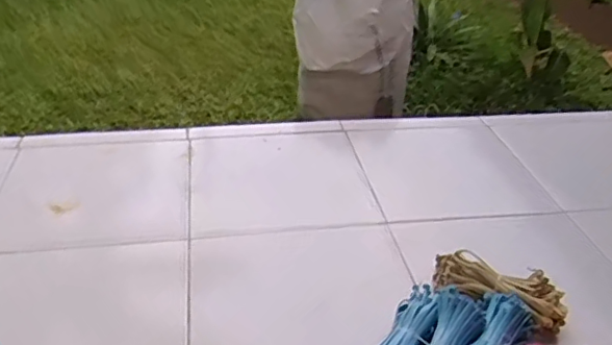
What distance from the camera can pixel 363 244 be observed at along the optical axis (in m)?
1.209

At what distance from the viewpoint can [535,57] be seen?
206.1 cm

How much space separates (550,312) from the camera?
3.095 ft

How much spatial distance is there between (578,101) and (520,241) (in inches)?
43.74

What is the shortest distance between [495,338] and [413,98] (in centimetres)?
125.1

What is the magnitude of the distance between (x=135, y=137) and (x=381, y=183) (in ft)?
2.444

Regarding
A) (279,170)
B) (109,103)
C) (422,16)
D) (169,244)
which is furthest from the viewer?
(422,16)

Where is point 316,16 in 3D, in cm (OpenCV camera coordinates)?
(3.3, -46.1, 176.5)

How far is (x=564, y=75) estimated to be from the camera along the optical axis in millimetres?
2167

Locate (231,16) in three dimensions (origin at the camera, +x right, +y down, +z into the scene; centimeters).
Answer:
(-33.3, -70.0, 268.2)

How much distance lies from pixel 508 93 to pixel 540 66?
0.141 meters

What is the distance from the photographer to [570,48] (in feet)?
8.195

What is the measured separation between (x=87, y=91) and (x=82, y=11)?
2.606 feet

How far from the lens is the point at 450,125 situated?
1.541 meters

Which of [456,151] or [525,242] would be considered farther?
[456,151]

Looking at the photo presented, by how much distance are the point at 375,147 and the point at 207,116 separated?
2.144ft

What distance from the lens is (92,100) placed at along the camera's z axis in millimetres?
2072

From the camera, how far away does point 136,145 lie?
1388 millimetres

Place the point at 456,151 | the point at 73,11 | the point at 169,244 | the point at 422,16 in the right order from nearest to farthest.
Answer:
the point at 169,244 → the point at 456,151 → the point at 422,16 → the point at 73,11

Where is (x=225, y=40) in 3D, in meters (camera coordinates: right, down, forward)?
(-0.338, -0.554, 2.512)

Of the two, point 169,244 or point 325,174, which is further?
point 325,174

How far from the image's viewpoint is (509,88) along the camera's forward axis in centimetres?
212.1

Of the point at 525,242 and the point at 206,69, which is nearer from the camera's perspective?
the point at 525,242
